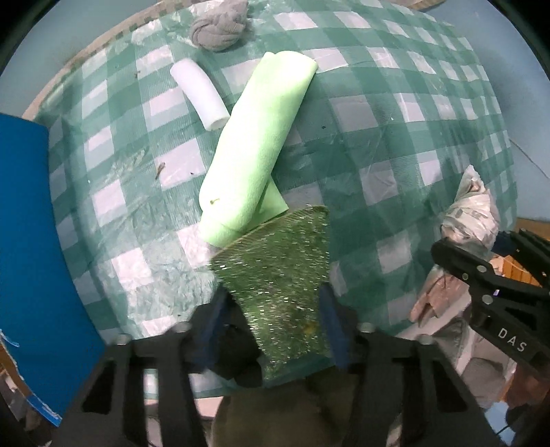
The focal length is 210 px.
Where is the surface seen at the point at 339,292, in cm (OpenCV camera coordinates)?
(5.0, 4.7, 15.3)

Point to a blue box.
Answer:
(31, 240)

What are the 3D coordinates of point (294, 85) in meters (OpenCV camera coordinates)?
(0.014, -0.100, 0.119)

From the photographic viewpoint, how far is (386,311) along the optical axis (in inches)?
6.31

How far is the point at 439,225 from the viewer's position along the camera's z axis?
15.6cm

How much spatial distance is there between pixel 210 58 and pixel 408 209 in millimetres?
205

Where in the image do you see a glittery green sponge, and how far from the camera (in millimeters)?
(278, 271), 108 millimeters

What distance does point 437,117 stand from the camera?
0.143 metres

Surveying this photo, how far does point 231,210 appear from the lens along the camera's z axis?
0.394 feet

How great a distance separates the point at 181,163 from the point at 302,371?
0.647ft

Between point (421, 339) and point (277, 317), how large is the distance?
0.248ft

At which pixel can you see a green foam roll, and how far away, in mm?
[254,144], 119 mm

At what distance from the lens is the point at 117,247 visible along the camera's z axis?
132mm

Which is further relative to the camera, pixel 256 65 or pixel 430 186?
pixel 430 186

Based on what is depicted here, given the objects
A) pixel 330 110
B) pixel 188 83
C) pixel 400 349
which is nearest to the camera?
pixel 400 349

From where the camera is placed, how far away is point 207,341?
0.228 ft

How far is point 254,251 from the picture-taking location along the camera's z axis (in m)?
0.104

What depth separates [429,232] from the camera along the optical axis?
0.155 m

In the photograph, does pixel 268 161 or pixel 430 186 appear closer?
pixel 268 161

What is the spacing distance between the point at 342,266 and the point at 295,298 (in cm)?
5.6
